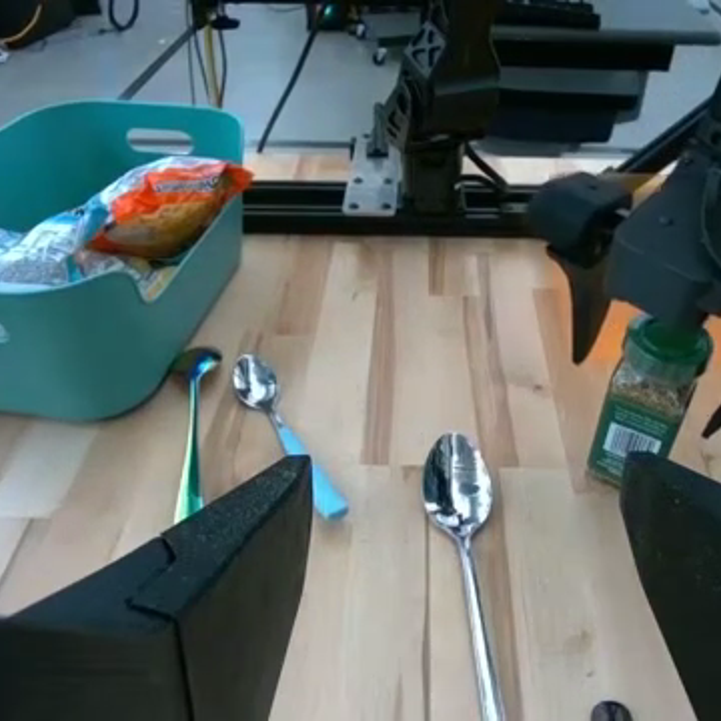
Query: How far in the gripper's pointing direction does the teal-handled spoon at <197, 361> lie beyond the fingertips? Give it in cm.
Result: Estimated 34 centimeters.
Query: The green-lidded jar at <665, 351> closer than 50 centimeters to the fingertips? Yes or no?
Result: Yes
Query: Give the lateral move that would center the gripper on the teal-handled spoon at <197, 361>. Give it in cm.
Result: It comes to 16 centimeters to the left.
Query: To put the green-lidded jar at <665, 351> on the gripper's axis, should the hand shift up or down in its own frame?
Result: It's down in the gripper's frame.
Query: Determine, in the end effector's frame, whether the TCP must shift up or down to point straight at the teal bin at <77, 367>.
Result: You'd move down.
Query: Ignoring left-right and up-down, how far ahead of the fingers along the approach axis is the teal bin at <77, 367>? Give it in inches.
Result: Something like 11 inches.
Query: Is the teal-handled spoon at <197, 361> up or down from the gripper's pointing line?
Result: The gripper should go down.
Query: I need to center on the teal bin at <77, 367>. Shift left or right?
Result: left
